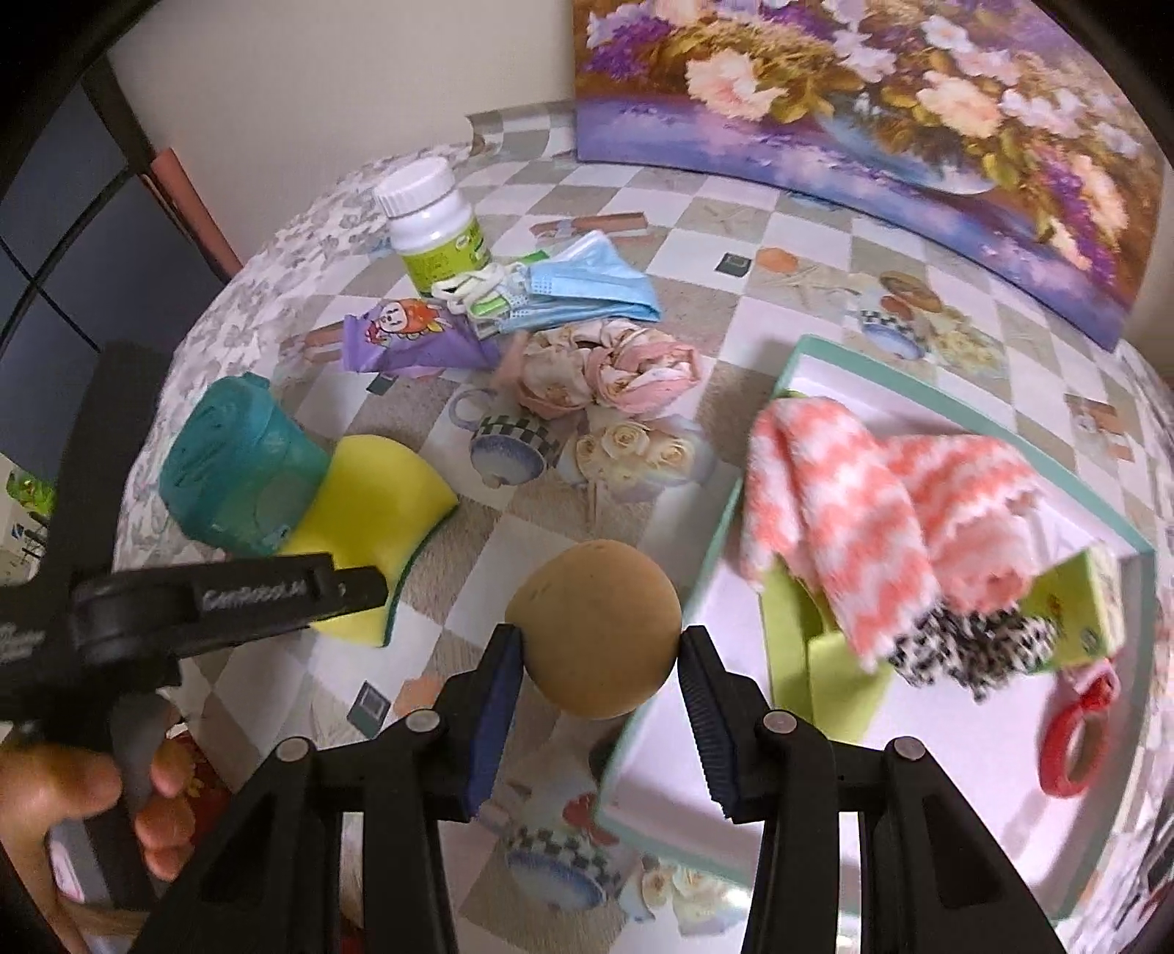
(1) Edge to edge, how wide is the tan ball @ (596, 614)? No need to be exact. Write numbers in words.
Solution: Forty-seven millimetres.
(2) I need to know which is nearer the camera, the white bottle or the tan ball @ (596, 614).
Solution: The tan ball.
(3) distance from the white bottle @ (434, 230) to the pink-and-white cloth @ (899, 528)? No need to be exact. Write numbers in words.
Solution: Two hundred eighty-six millimetres.
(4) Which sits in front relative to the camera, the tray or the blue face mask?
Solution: The tray.
